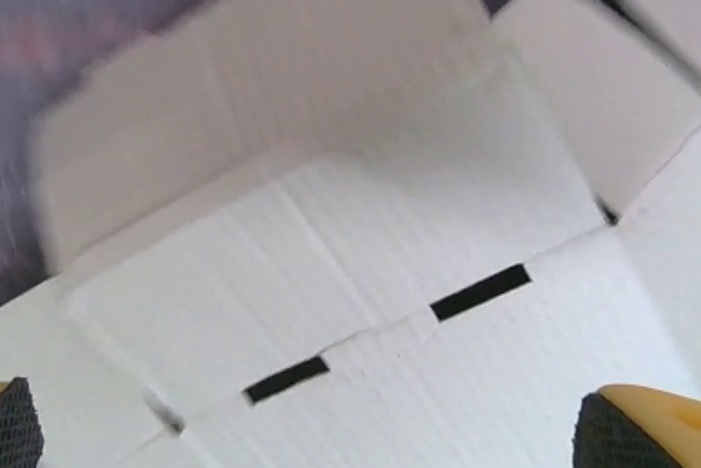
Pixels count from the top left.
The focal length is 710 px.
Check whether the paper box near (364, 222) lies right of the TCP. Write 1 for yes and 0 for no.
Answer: 1
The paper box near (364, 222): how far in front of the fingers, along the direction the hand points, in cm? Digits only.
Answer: 4.2
